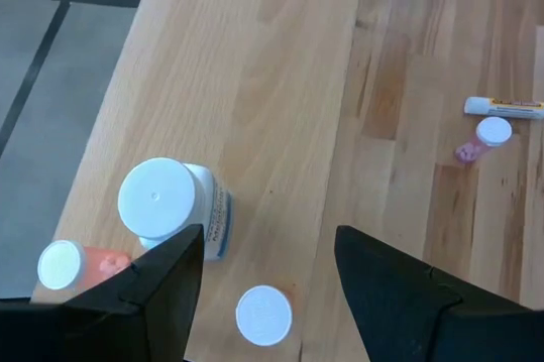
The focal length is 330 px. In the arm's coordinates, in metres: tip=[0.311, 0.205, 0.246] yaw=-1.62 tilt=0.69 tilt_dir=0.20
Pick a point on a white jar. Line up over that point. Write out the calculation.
White jar: pixel (174, 197)
Going straight down, the gripper lands at: (296, 266)
Error right in the picture ≈ -0.049 m
Error up in the picture ≈ 0.026 m
Picture right, in the arm's axes = (cos(yaw), sin(yaw)) = (cos(-1.62), sin(-1.62)) = (-0.049, -0.999)
Picture up, in the arm's axes = (-sin(yaw), cos(yaw)) = (0.999, -0.049)
Move = error right × picture right + error up × picture up = -0.049 × (-0.049, -0.999) + 0.026 × (0.999, -0.049) = (0.028, 0.048) m
New position = tip + move = (0.311, 0.205) + (0.028, 0.048) = (0.339, 0.253) m
Distance to move = √(0.028² + 0.048²) = 0.056 m
Lined up already (within 0.02 m)? 0.056 ≥ 0.02, so no
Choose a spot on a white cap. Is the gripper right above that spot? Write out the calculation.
White cap: pixel (262, 311)
Going straight down, the gripper lands at: (296, 266)
Error right in the picture ≈ -0.013 m
Error up in the picture ≈ -0.025 m
Picture right, in the arm's axes = (cos(yaw), sin(yaw)) = (cos(-1.62), sin(-1.62)) = (-0.049, -0.999)
Picture up, in the arm's axes = (-sin(yaw), cos(yaw)) = (0.999, -0.049)
Move = error right × picture right + error up × picture up = -0.013 × (-0.049, -0.999) + (-0.025) × (0.999, -0.049) = (-0.024, 0.014) m
New position = tip + move = (0.311, 0.205) + (-0.024, 0.014) = (0.287, 0.219) m
Distance to move = √((-0.024)² + 0.014²) = 0.028 m
Lined up (within 0.02 m)? 0.028 ≥ 0.02, so no
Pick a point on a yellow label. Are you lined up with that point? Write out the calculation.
Yellow label: pixel (497, 102)
Going straight down, the gripper lands at: (296, 266)
Error right in the picture ≈ 0.217 m
Error up in the picture ≈ 0.177 m
Picture right, in the arm's axes = (cos(yaw), sin(yaw)) = (cos(-1.62), sin(-1.62)) = (-0.049, -0.999)
Picture up, in the arm's axes = (-sin(yaw), cos(yaw)) = (0.999, -0.049)
Move = error right × picture right + error up × picture up = 0.217 × (-0.049, -0.999) + 0.177 × (0.999, -0.049) = (0.166, -0.225) m
New position = tip + move = (0.311, 0.205) + (0.166, -0.225) = (0.477, -0.020) m
Distance to move = √(0.166² + (-0.225)²) = 0.280 m
Lined up (within 0.02 m)? 0.280 ≥ 0.02, so no
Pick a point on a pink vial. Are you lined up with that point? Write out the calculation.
Pink vial: pixel (494, 131)
Going straight down, the gripper lands at: (296, 266)
Error right in the picture ≈ 0.181 m
Error up in the picture ≈ 0.123 m
Picture right, in the arm's axes = (cos(yaw), sin(yaw)) = (cos(-1.62), sin(-1.62)) = (-0.049, -0.999)
Picture up, in the arm's axes = (-sin(yaw), cos(yaw)) = (0.999, -0.049)
Move = error right × picture right + error up × picture up = 0.181 × (-0.049, -0.999) + 0.123 × (0.999, -0.049) = (0.114, -0.187) m
New position = tip + move = (0.311, 0.205) + (0.114, -0.187) = (0.425, 0.018) m
Distance to move = √(0.114² + (-0.187)²) = 0.219 m
Lined up (within 0.02 m)? 0.219 ≥ 0.02, so no
